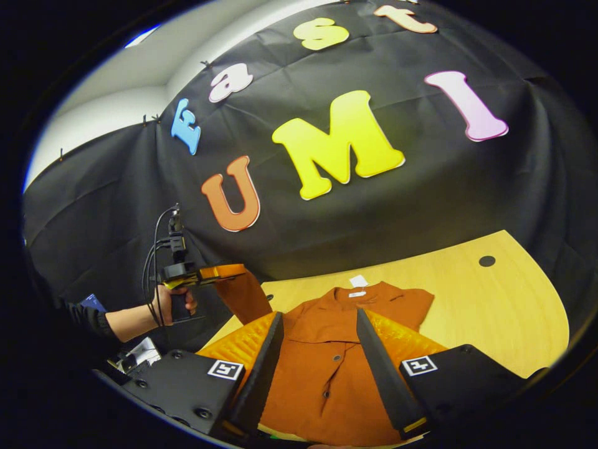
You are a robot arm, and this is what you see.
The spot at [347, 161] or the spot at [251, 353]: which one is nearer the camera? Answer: spot at [251, 353]
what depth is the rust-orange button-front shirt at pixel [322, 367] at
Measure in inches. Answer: 13.8
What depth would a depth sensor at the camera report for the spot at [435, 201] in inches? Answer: 19.9
